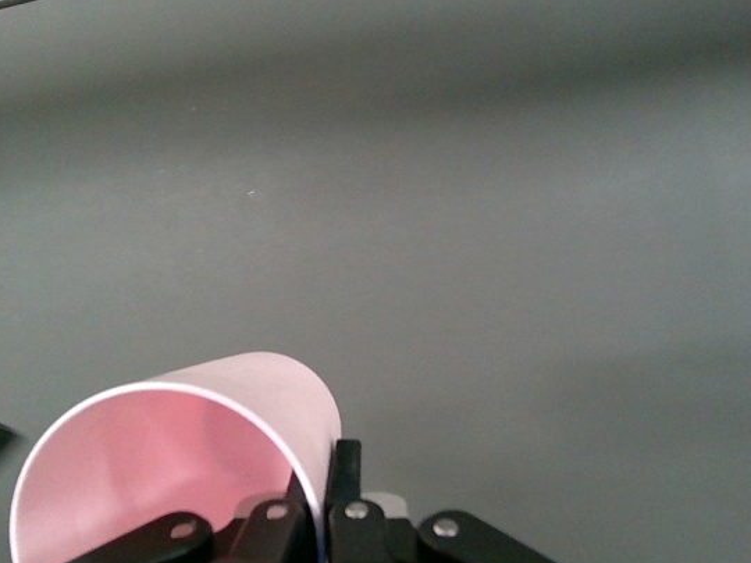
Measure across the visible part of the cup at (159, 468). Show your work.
Physical size ≈ 8.1 cm
Opposite edges: (24, 465), (327, 472)
Size in pixels = sqrt((327 - 24)^2 + (472 - 465)^2) = 303 px
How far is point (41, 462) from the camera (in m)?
0.15
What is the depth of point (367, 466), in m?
0.56
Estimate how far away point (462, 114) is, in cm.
52.5
